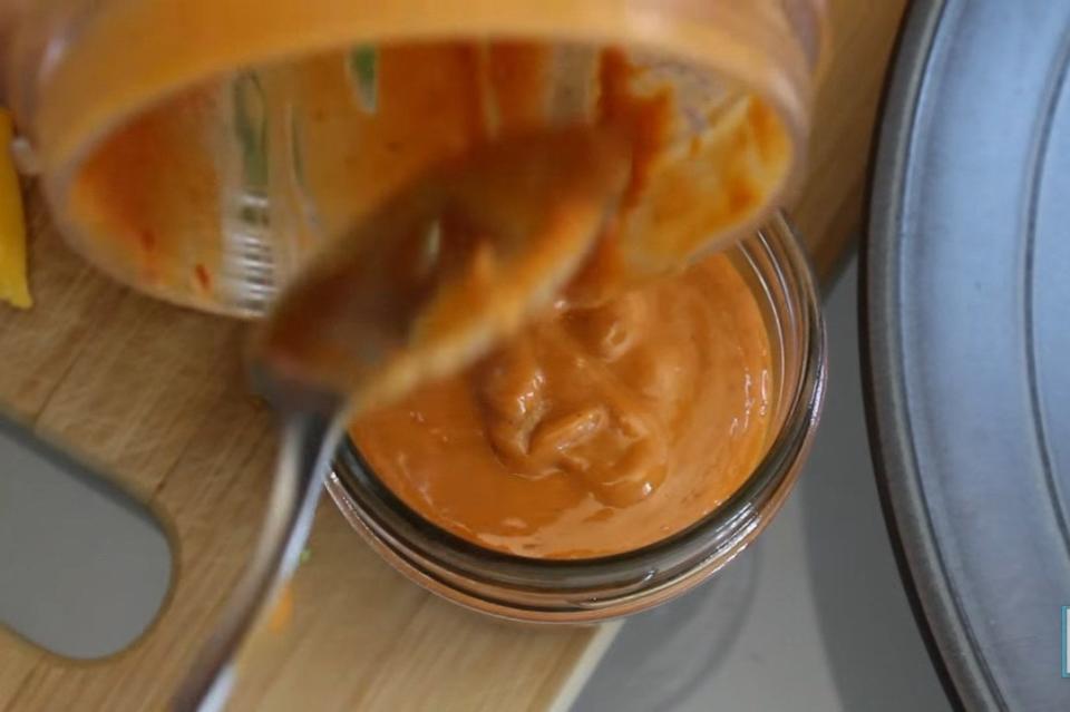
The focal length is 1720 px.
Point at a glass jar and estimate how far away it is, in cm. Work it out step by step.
Location: (659, 558)
Edge pixels: (441, 595), (823, 368)
Size in pixels = sqrt((823 - 441)^2 + (595 - 368)^2) = 444 px
True size ≈ 7.4 cm
Depth = focal length * true size / size in pixels = 1720 * 7.4 / 444 = 28.7 cm
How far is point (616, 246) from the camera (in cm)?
28.3
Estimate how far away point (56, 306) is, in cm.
31.8
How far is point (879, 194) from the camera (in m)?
0.311
